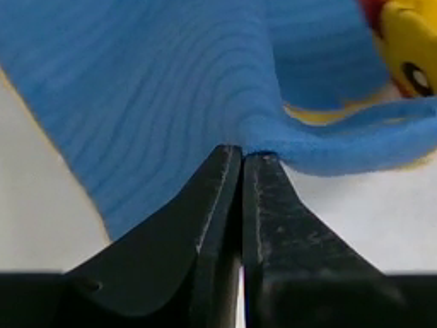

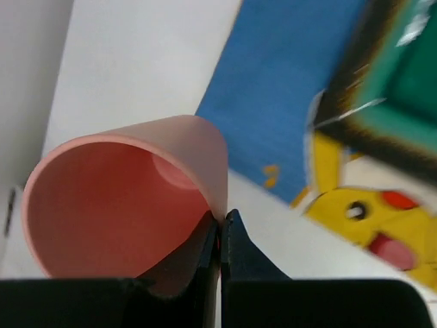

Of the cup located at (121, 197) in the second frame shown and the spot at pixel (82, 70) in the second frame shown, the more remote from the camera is the spot at pixel (82, 70) in the second frame shown.
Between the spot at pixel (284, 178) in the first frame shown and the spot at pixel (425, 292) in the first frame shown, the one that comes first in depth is the spot at pixel (425, 292) in the first frame shown.
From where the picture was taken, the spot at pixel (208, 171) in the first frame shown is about 127 millimetres away.
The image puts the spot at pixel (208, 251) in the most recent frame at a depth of 97 millimetres.
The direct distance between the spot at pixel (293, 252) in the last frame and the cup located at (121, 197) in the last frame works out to 206 millimetres.
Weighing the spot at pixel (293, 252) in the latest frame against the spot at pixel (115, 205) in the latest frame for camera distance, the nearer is the spot at pixel (115, 205) in the latest frame.
